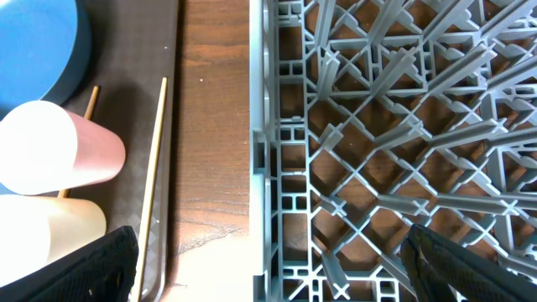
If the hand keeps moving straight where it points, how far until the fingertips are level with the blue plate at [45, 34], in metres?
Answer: Approximately 0.282 metres.
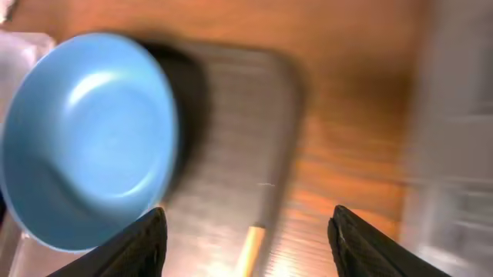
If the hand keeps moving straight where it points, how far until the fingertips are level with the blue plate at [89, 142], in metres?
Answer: Approximately 0.180 metres.
